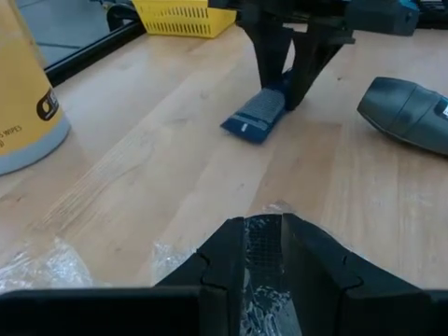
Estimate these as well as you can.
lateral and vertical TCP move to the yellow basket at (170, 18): left 107 mm and up 120 mm
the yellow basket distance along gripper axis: 420 mm
